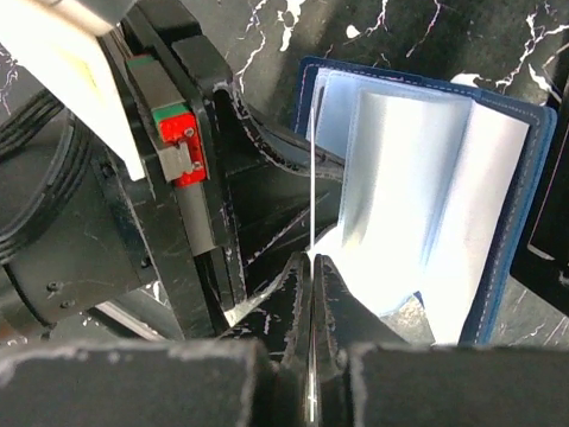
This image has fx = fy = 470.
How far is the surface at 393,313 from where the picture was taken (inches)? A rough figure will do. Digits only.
10

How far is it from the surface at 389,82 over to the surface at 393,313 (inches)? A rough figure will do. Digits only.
5

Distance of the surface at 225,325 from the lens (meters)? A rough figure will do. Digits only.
0.16

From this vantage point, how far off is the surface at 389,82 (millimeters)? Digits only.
199

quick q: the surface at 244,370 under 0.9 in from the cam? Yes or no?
no

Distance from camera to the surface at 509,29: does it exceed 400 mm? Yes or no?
no

